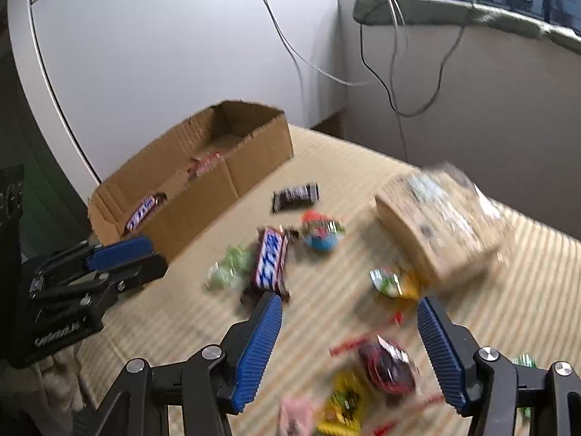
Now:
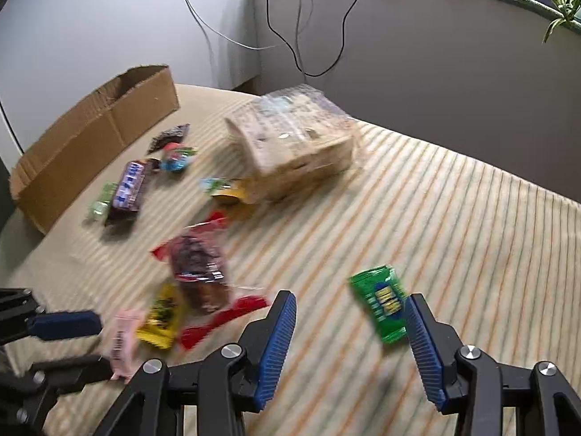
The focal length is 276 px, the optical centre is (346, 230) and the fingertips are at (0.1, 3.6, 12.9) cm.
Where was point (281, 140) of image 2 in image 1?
[451, 241]
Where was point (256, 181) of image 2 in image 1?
[432, 283]
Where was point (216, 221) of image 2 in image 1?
[396, 321]
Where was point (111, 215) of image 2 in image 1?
[249, 290]
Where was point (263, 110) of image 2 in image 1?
[419, 195]
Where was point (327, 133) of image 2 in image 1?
[484, 232]
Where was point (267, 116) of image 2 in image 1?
[427, 205]
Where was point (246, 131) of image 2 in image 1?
[410, 221]
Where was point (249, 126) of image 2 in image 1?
[412, 216]
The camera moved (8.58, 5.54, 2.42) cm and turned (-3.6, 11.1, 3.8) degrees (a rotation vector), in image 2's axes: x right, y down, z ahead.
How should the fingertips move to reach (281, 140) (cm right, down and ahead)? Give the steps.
In image 1: (451, 241)
Lens distortion: too large to triangulate
Estimated depth: about 18.6 cm
Right of the camera: about -4.7 cm
Down from the camera: about -6.4 cm
Offset = (right, down, depth) - fingertips = (-4.7, -6.4, 18.6) - (0.1, 3.6, 12.9) = (-4.8, -10.0, 5.7) cm
Between the fingers? no
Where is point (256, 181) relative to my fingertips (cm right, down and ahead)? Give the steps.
In image 1: (432, 283)
Lens distortion: small
With the camera's turn undone = (432, 283) rotated by (3.6, -11.1, -3.8) degrees = (378, 260)
Parallax in x = 378 - 256 = 122 px
Pixels from centre = 378 - 346 = 32 px
Depth = (focal length * move right - pixels from centre * move ahead) / parallax = (276 * 8.58 - 32 * 2.42) / 122 = (2368.08 - 77.44) / 122 = 2290.64 / 122 = 18.8 cm
Right of the camera: about -6.5 cm
Down from the camera: about -3.5 cm
Offset = (right, down, depth) - fingertips = (-6.5, -3.5, 18.8) - (0.1, 3.6, 12.9) = (-6.6, -7.1, 5.9) cm
Between the fingers? no
